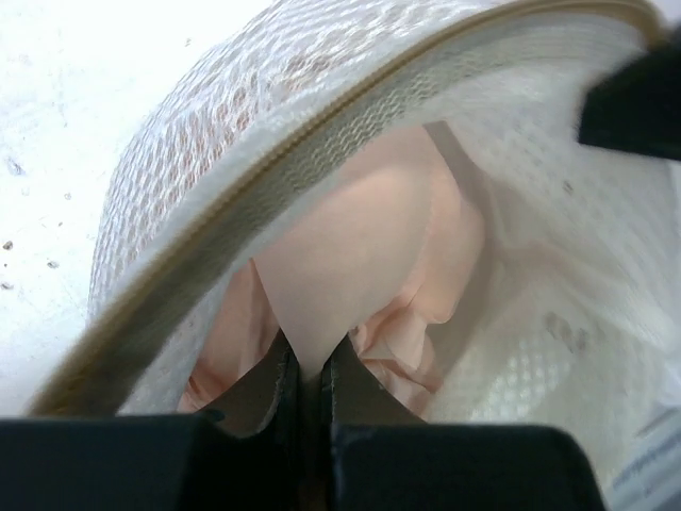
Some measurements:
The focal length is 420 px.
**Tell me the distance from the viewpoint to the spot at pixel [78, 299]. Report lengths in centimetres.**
~16.1 cm

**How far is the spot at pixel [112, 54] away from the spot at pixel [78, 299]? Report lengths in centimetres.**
~9.4 cm

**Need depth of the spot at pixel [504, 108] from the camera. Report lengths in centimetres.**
~11.1 cm

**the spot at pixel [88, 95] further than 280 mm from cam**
no

